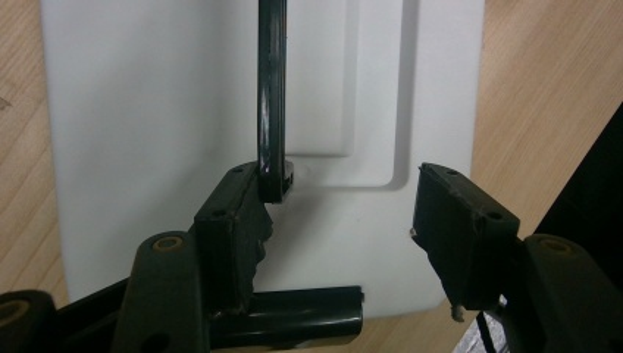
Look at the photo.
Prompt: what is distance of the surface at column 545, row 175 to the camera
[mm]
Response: 187

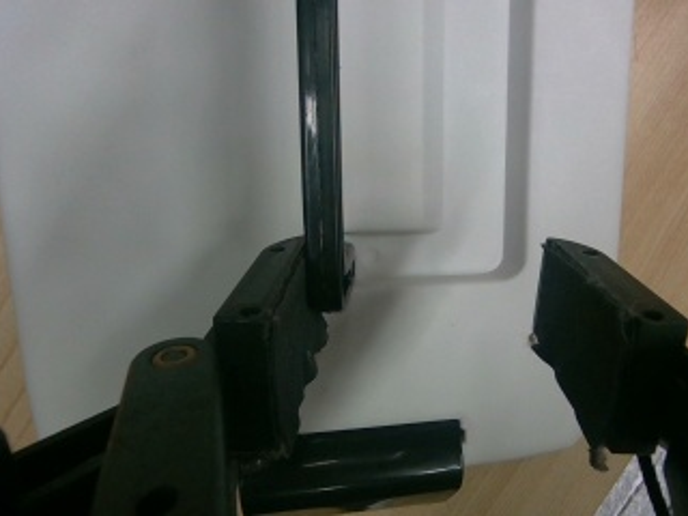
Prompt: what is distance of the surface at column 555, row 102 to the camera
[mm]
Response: 133

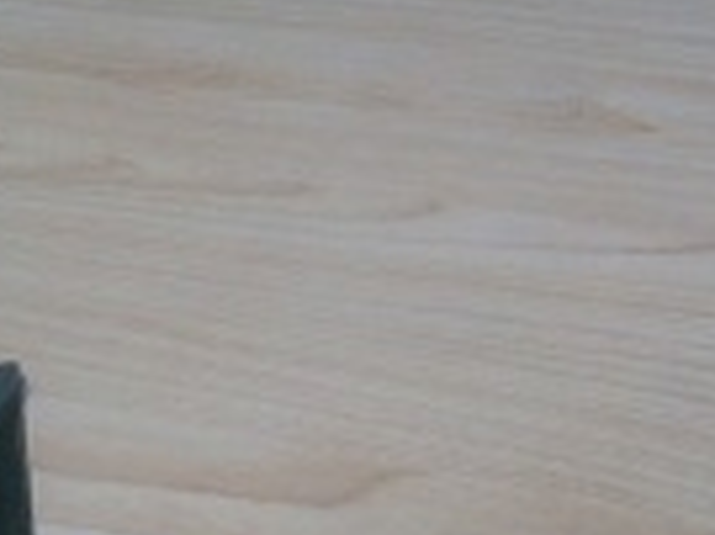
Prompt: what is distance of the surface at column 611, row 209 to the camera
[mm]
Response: 286

